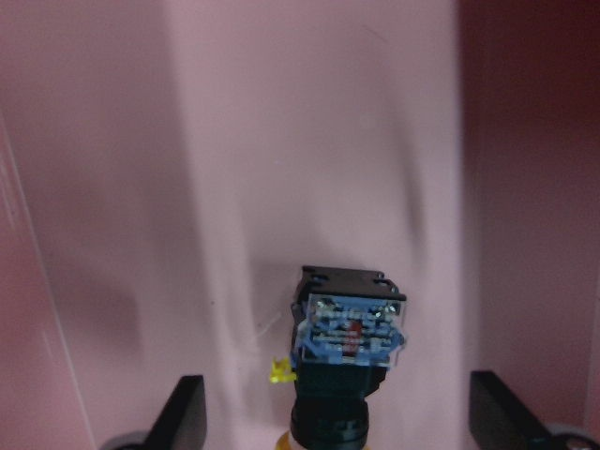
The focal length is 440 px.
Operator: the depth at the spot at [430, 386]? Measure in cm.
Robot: 18.5cm.
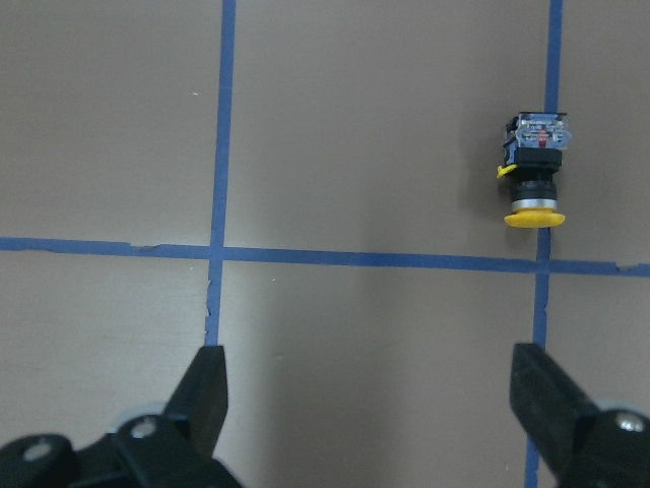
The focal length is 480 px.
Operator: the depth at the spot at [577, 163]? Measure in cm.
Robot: 34.9cm.
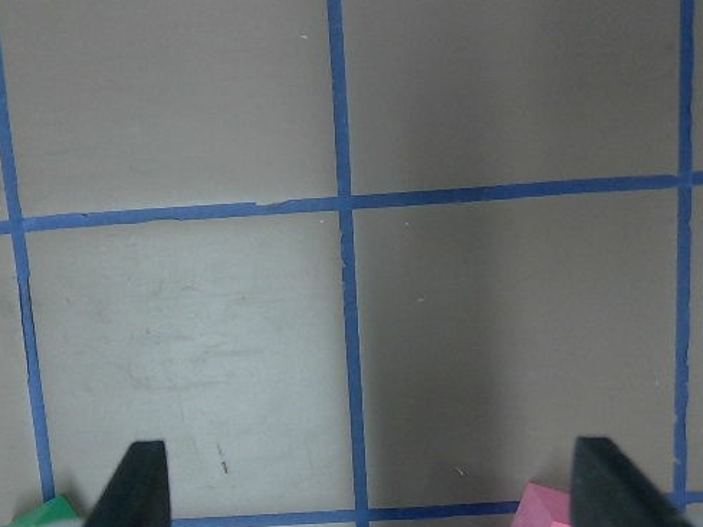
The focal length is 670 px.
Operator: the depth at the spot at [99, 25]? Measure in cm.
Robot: 46.3cm.
